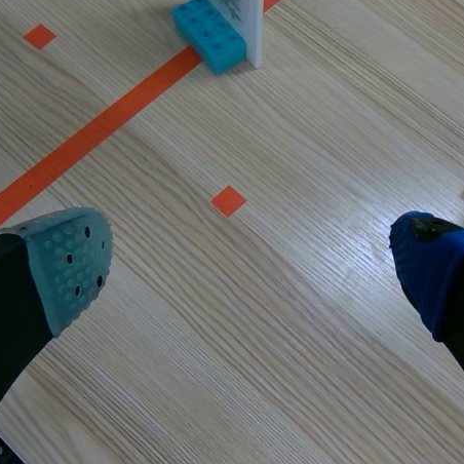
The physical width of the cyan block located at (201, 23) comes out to thirty-six millimetres.
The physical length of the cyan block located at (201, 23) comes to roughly sixty-four millimetres.
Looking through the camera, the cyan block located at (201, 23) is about three hundred thirty-nine millimetres away.
